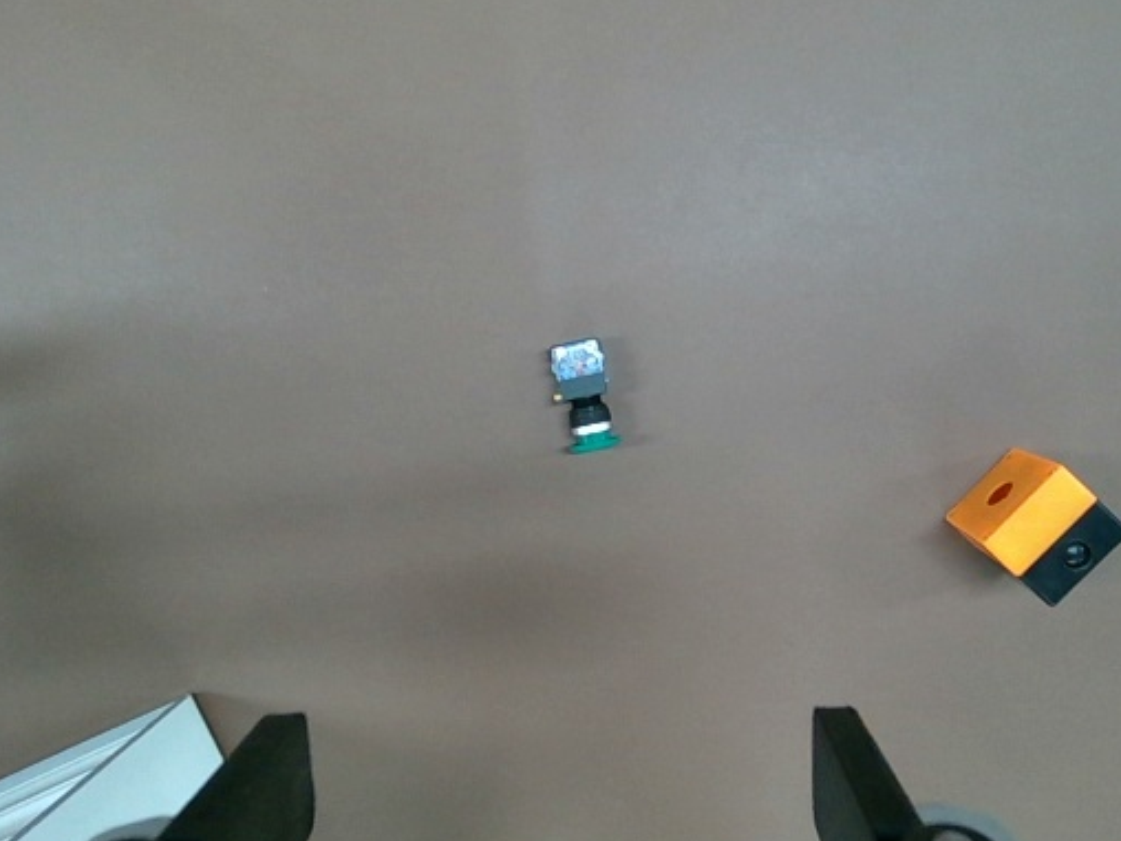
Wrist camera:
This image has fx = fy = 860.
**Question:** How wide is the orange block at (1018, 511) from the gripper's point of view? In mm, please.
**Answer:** 74 millimetres wide.

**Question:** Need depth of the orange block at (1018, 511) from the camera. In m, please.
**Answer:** About 0.547 metres.

